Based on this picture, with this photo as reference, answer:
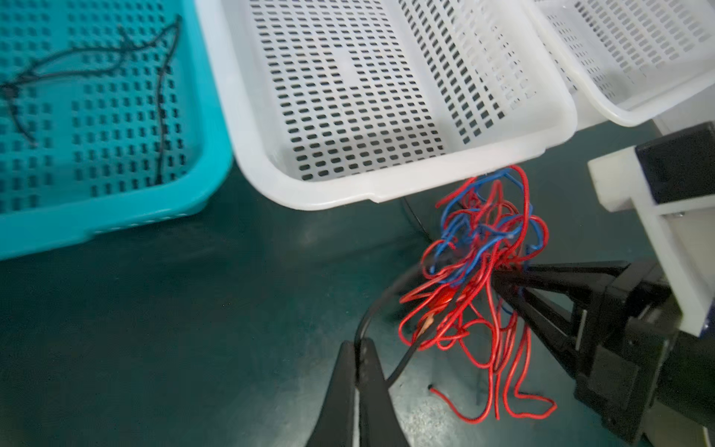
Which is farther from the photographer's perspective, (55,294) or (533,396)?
(533,396)

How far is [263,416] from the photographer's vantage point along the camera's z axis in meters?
0.18

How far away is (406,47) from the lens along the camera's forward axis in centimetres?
31.8

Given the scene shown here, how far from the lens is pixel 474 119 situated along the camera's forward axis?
0.27 metres

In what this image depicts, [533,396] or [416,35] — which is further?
[416,35]

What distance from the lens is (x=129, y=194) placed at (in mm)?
108

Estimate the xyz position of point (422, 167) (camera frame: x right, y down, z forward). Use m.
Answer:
(0.042, -0.026, 0.151)

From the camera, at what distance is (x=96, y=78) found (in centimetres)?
21.8

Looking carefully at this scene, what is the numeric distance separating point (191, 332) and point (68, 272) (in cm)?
9.5

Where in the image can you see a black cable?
(364, 325)

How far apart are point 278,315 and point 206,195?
12.2cm

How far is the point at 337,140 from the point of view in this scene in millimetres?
252

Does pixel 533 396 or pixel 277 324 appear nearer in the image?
pixel 277 324

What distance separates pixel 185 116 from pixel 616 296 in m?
0.33

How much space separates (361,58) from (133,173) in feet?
0.82

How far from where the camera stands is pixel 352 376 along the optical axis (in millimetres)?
75

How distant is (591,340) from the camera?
14.5 centimetres

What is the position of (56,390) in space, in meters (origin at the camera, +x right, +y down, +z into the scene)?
(-0.191, 0.106, 0.161)
